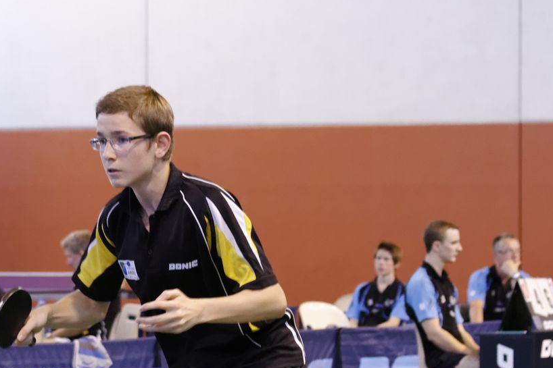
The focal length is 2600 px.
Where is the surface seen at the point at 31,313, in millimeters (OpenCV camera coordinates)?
(-681, 361, 7192)

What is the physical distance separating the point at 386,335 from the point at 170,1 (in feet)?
43.7

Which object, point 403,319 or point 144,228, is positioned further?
point 403,319

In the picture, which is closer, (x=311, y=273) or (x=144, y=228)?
(x=144, y=228)

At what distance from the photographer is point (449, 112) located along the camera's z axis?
1222 inches

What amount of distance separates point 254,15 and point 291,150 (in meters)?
1.74

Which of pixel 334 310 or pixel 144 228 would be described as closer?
pixel 144 228

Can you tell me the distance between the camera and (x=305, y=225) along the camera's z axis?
3204 centimetres

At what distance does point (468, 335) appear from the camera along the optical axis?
16073 millimetres

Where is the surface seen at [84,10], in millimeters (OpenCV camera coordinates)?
(-2451, -2223, 33183)

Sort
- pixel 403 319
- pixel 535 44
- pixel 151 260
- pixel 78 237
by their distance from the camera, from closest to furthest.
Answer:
1. pixel 151 260
2. pixel 78 237
3. pixel 403 319
4. pixel 535 44

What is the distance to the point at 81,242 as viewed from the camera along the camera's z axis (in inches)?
736

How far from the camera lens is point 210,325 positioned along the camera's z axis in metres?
7.04

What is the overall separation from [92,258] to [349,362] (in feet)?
40.1

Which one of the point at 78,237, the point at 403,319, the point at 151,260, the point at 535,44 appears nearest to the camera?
the point at 151,260

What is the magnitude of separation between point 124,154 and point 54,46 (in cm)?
2680

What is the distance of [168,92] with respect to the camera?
32634 millimetres

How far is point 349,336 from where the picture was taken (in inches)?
774

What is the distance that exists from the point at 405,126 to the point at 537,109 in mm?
1641

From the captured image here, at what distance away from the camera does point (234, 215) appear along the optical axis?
22.8 ft

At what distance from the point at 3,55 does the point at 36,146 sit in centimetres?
127

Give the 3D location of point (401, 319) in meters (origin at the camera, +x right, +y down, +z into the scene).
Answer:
(1.07, 1.16, 22.27)

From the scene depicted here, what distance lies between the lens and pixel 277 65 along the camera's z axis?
3193 cm
